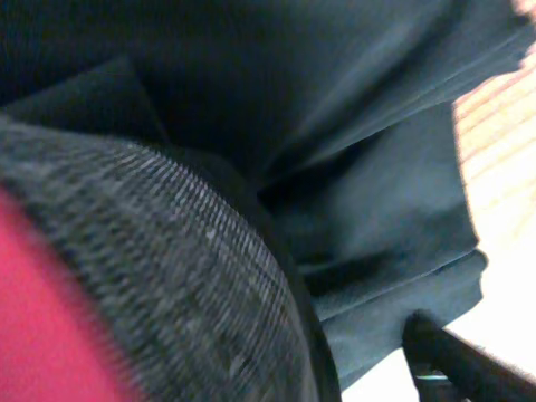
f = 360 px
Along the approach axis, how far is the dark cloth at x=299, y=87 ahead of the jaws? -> About 4.9 cm.
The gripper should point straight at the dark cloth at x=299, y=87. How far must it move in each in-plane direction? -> 1.4 cm right and 5.4 cm up should do it.
